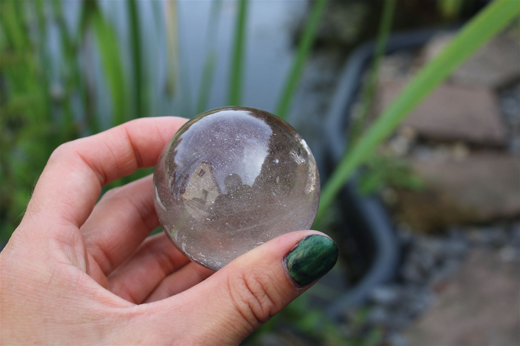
* **breadth of the clear quartz sphere at (234, 184):** 0.050 meters
